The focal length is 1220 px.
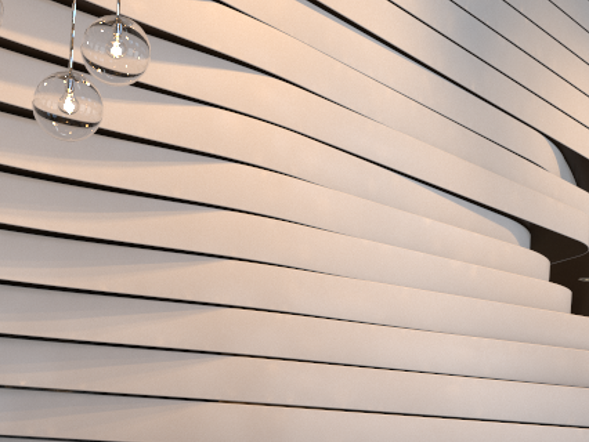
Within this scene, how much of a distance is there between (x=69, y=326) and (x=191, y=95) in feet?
3.08

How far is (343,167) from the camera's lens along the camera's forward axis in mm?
5198

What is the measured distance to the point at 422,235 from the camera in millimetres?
5501

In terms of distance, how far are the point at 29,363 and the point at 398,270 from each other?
1625 mm

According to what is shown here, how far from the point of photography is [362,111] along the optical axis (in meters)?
5.35

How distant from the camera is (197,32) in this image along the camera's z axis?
4.58 meters

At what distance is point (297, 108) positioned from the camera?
16.3 feet

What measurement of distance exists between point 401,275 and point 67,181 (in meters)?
1.52

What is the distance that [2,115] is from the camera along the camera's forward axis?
423 cm

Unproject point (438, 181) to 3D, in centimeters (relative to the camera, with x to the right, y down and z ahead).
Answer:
(67, -18, 578)

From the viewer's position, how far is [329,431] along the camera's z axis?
4.72 metres

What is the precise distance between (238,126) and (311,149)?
1.34 ft

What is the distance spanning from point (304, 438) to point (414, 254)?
105cm

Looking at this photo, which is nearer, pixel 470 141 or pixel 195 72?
pixel 195 72

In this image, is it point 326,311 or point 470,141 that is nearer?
point 326,311

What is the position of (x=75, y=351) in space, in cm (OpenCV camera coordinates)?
(-80, 48, 452)

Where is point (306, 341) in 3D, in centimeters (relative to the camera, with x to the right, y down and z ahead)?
(4, 47, 477)

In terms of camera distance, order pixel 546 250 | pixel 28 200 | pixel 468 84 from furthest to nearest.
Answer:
pixel 546 250 > pixel 468 84 > pixel 28 200

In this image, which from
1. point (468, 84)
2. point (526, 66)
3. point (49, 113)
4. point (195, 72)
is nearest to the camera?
point (49, 113)

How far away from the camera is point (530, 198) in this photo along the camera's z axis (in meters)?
6.49

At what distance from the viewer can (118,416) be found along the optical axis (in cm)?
454

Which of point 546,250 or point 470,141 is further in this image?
point 546,250

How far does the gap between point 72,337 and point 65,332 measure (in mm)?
31
